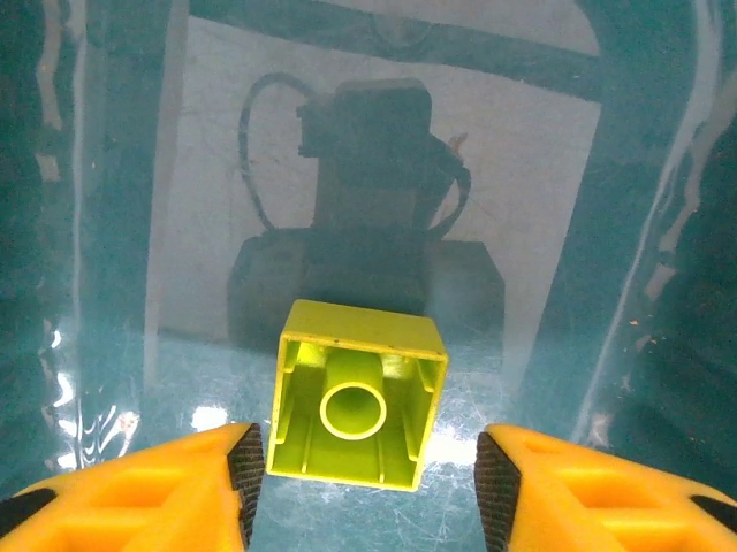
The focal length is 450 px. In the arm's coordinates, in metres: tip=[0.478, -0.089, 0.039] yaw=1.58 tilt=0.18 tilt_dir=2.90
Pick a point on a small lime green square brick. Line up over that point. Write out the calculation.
Small lime green square brick: at (359, 370)
Where the gripper would land: (368, 443)
Error right in the picture ≈ -0.001 m
Error up in the picture ≈ 0.016 m
Picture right, in the arm's axes = (cos(yaw), sin(yaw)) = (cos(1.58), sin(1.58)) = (-0.009, 1.000)
Picture up, in the arm's axes = (-sin(yaw), cos(yaw)) = (-1.000, -0.009)
Move = error right × picture right + error up × picture up = -0.001 × (-0.009, 1.000) + 0.016 × (-1.000, -0.009) = (-0.016, -0.001) m
Target = tip + move = (0.478, -0.089) + (-0.016, -0.001) = (0.462, -0.090) m
Length of the move = √((-0.016)² + (-0.001)²) = 0.016 m
Already lined up (within 0.02 m)? 0.016 < 0.02, so yes
